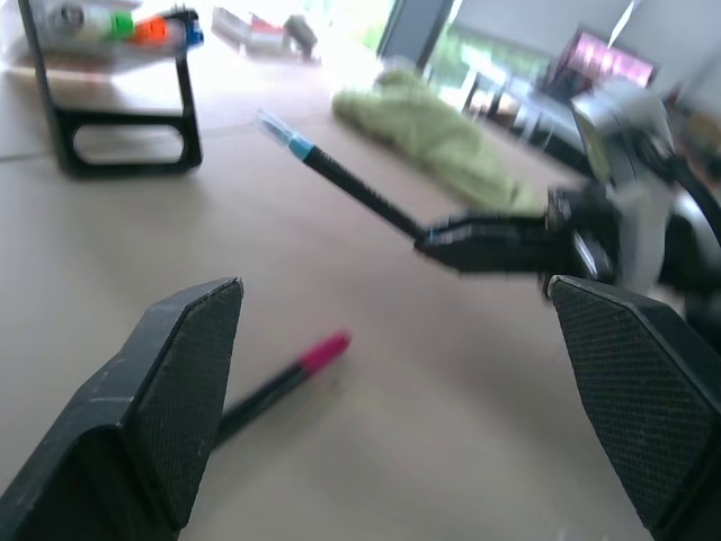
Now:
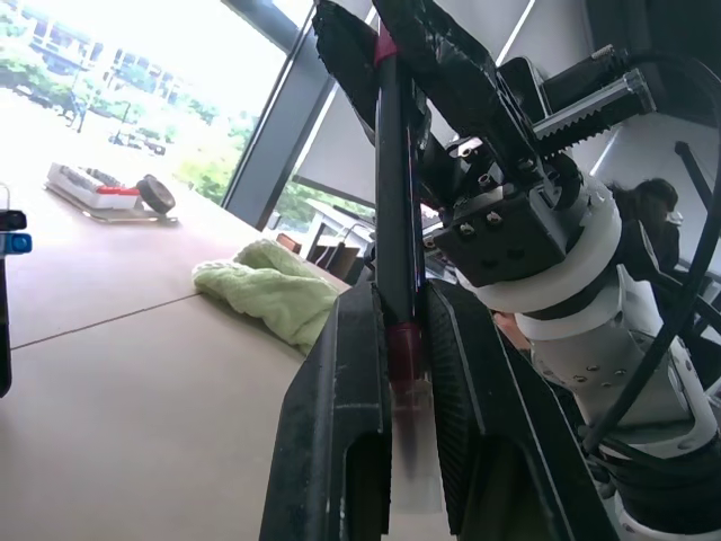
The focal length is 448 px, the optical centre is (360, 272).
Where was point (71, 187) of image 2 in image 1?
[230, 23]
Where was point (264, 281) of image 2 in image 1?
[394, 103]
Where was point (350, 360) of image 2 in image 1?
on the gripper
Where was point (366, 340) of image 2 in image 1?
on the gripper
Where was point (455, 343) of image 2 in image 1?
on the gripper
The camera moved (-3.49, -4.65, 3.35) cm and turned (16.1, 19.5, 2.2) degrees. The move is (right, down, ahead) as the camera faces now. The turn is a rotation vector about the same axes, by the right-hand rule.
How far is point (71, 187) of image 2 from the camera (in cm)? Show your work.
Match in image 1: (230, 23)
Lens distortion: small
Without the rotation = (230, 23) rotated by (-16.1, -19.5, -2.2) degrees = (58, 151)
Shift in y = 151 - 187 = -36 px
Pixels from centre = 151 - 272 = -121 px
Depth = (focal length × move down - pixels from centre × move ahead) / shift = (448 × (-4.65) - (-121) × 3.35) / (-36) = (-2083.2 - (-405.35)) / (-36) = -1677.85 / (-36) = 46.6 cm
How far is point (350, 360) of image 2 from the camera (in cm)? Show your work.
Match in image 1: it moves with the camera, so can't triangulate
Depth by eye ≈ 6.7 cm
